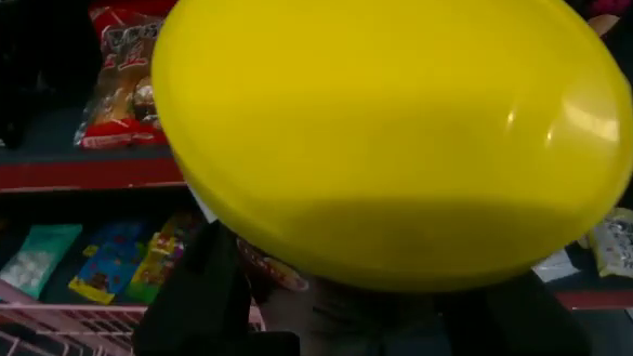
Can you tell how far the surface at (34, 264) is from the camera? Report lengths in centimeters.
Somewhere near 80.6cm.
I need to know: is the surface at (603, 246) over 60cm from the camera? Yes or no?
yes
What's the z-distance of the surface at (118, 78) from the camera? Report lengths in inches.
About 20.7in from the camera.
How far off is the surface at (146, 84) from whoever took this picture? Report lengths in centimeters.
Roughly 50.3cm.
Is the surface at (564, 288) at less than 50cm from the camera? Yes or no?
no
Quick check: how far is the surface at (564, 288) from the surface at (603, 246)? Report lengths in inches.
Straight line: 6.0in.
